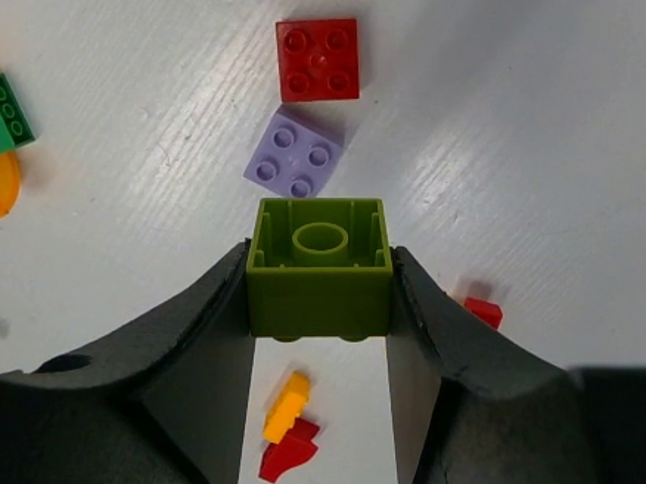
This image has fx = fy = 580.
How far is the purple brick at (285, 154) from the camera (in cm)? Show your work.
Real size ~ 3.1 cm
Edges: (261, 142), (327, 177)
Apparent size = sqrt((327 - 261)**2 + (177 - 142)**2) = 75 px
Depth = focal length * real size / apparent size = 580 * 3.1 / 75 = 24.0 cm
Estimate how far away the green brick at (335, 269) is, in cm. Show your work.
Real size ~ 3.1 cm
Edges: (247, 269), (391, 269)
Apparent size = 391 - 247 = 144 px
Depth = focal length * real size / apparent size = 580 * 3.1 / 144 = 12.5 cm
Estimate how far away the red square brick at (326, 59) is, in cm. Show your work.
Real size ~ 3.1 cm
Edges: (279, 62), (357, 58)
Apparent size = sqrt((357 - 279)**2 + (62 - 58)**2) = 78 px
Depth = focal length * real size / apparent size = 580 * 3.1 / 78 = 23.1 cm
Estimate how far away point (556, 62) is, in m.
0.242
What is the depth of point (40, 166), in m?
0.261
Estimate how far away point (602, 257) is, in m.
0.269
